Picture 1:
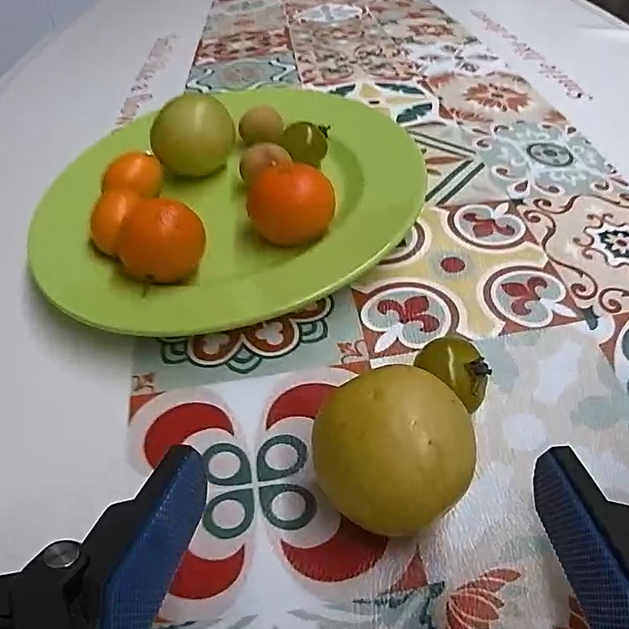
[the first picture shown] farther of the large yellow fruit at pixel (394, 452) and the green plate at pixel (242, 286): green plate
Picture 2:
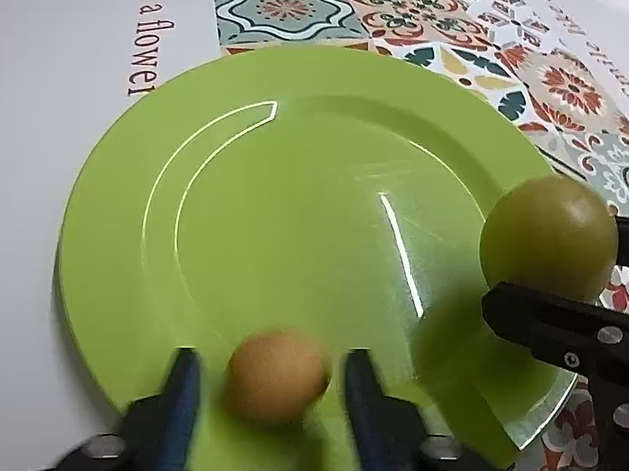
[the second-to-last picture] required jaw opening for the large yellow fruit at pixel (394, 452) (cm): 4.7
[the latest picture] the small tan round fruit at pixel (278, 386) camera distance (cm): 12.0
